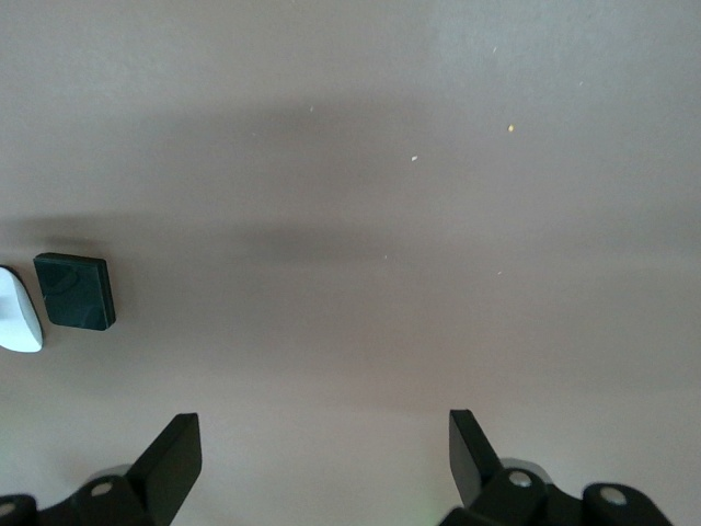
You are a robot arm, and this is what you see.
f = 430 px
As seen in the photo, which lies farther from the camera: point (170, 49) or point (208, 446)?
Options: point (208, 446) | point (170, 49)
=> point (208, 446)
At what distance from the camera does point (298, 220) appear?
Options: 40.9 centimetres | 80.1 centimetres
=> 40.9 centimetres
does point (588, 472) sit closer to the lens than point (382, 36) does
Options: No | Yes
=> No
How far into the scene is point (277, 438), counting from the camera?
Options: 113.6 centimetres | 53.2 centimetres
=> 53.2 centimetres
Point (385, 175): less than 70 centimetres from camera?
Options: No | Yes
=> Yes
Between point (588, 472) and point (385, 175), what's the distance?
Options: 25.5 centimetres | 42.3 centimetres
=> 42.3 centimetres
